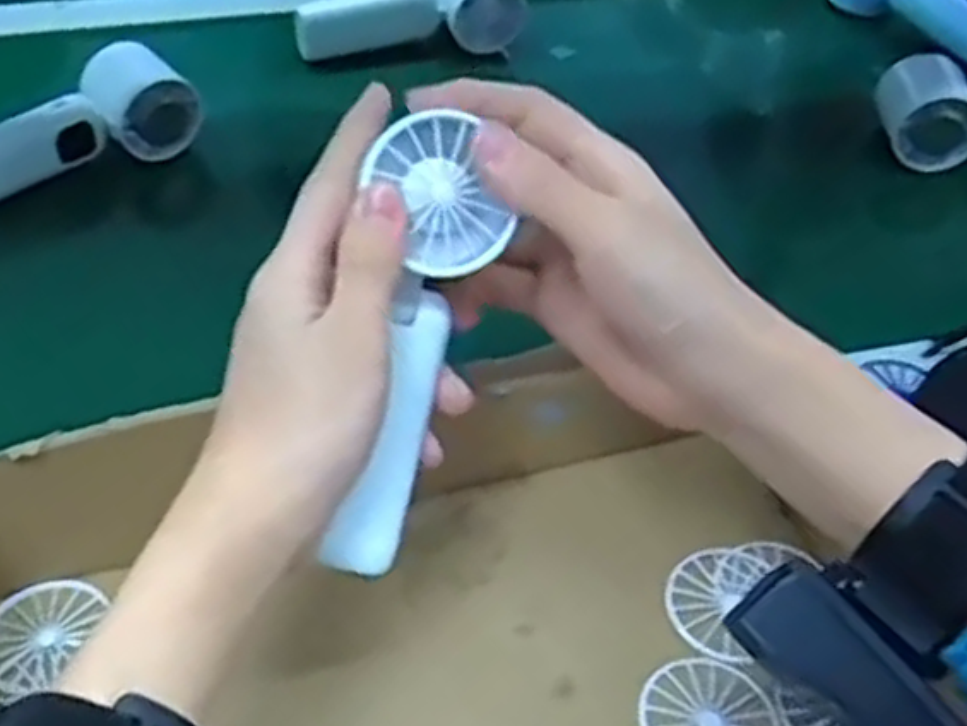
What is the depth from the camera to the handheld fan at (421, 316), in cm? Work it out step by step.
Edge pixels: (436, 109), (385, 574)
True span parallel to the image plane: about 15.6 cm
Span in pixels = sqrt((436 - 385)^2 + (574 - 109)^2) = 468 px
Focal length: about 1110 px
Depth = focal length * true span / span in pixels = 1110 * 15.6 / 468 = 37.0 cm
